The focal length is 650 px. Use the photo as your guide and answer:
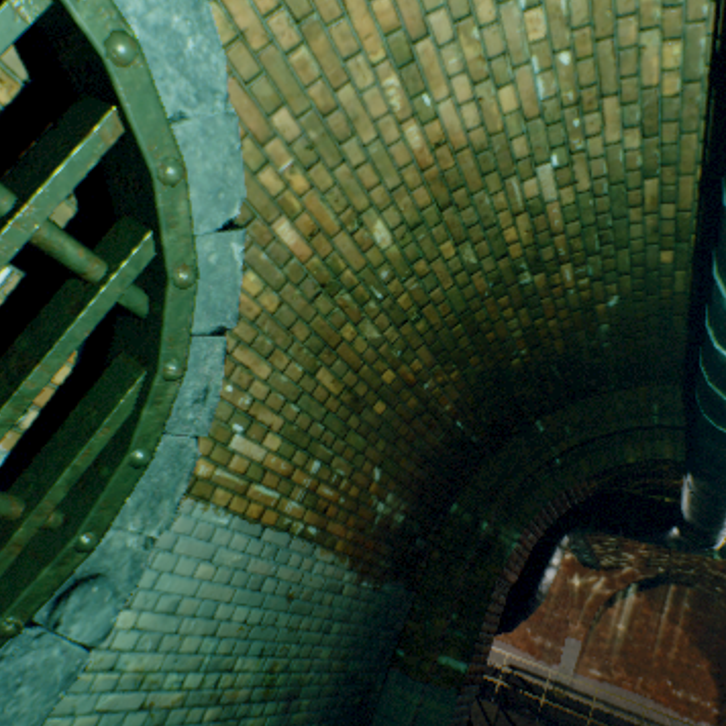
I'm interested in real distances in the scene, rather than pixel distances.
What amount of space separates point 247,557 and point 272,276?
63.5 inches

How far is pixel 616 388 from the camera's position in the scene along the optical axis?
5897 mm

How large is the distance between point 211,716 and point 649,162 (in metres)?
3.92

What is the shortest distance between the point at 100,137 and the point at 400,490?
12.5 ft

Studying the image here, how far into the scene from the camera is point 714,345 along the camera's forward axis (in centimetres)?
310

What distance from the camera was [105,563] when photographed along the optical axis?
2571 mm

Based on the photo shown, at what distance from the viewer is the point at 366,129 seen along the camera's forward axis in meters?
2.95

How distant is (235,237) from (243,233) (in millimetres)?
40

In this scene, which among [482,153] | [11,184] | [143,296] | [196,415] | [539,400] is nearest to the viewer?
[11,184]

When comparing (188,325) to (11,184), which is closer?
(11,184)

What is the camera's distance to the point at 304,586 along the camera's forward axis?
434 cm

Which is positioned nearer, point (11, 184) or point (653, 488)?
point (11, 184)

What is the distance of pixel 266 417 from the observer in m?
3.57

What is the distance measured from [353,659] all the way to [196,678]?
193cm

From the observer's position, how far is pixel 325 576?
4533 mm

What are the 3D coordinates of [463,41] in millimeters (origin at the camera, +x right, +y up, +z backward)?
(434, 1330, -2739)

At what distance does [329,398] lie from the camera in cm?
395

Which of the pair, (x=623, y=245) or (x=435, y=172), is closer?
(x=435, y=172)

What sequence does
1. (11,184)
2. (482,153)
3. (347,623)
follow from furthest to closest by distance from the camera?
(347,623) → (482,153) → (11,184)

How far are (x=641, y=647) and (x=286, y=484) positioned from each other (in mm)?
17844

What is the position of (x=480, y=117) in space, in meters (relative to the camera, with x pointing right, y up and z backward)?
(0.57, 1.15, -3.07)

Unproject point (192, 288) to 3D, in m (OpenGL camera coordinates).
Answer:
(-0.51, 0.22, -2.15)

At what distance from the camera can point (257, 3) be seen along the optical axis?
2401 mm
